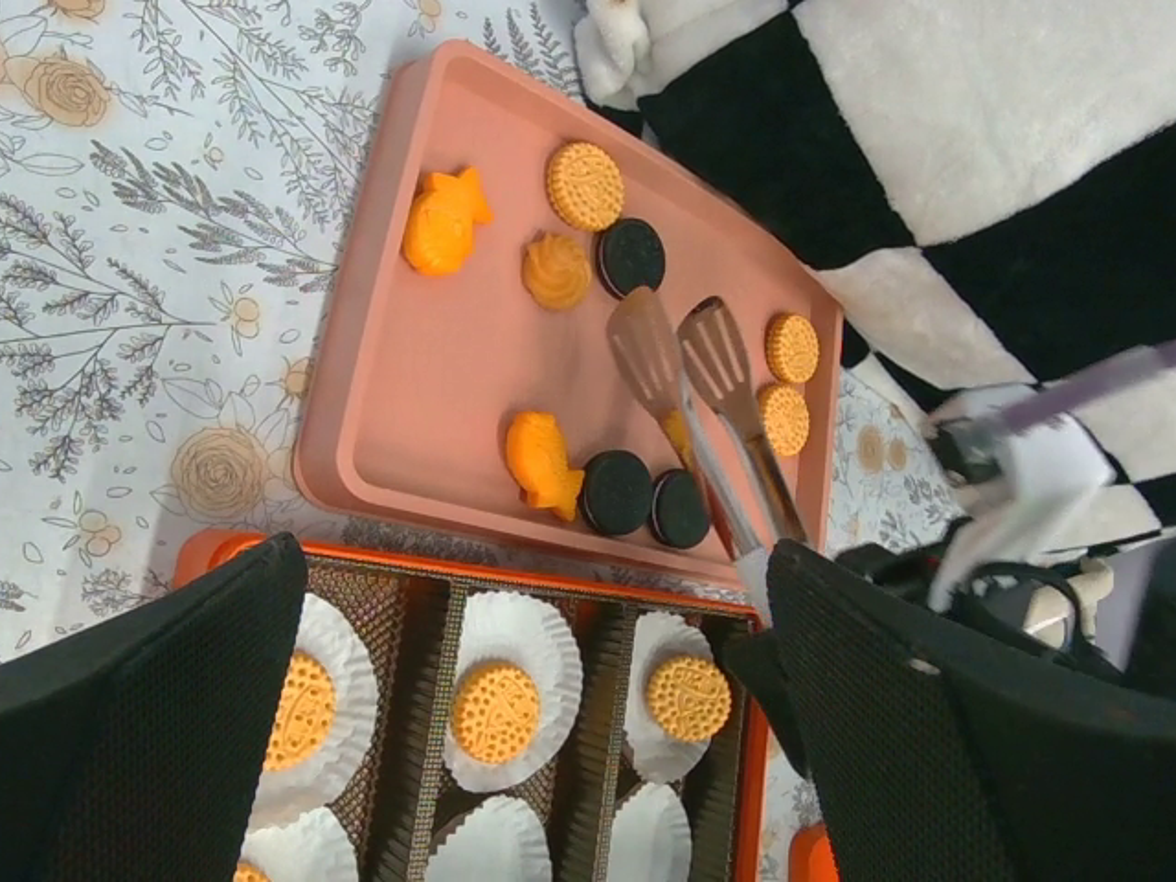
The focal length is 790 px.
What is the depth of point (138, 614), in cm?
10.2
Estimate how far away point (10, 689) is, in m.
0.08
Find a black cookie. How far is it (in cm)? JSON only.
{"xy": [618, 487], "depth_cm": 42.7}
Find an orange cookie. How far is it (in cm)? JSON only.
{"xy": [498, 699], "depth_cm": 39.1}
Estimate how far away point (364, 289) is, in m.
0.34
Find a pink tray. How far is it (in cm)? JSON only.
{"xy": [445, 353], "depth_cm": 38.4}
